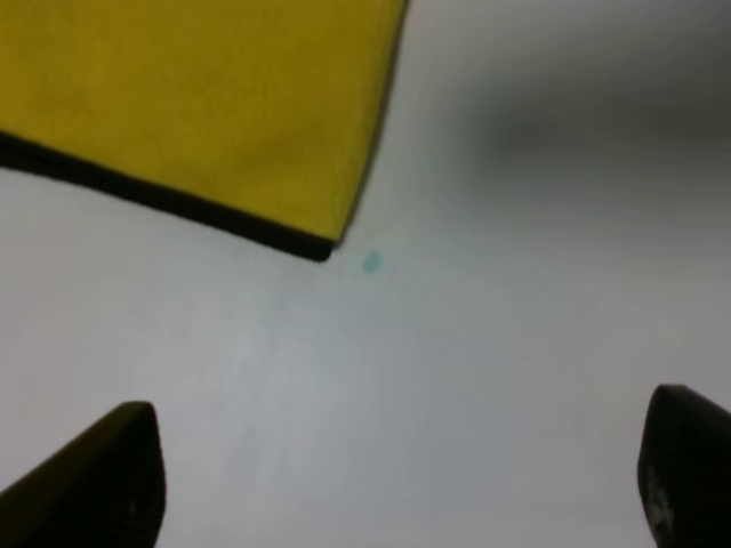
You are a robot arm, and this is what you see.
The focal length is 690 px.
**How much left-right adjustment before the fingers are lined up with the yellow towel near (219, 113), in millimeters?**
57mm left

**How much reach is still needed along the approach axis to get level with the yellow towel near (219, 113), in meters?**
0.151m

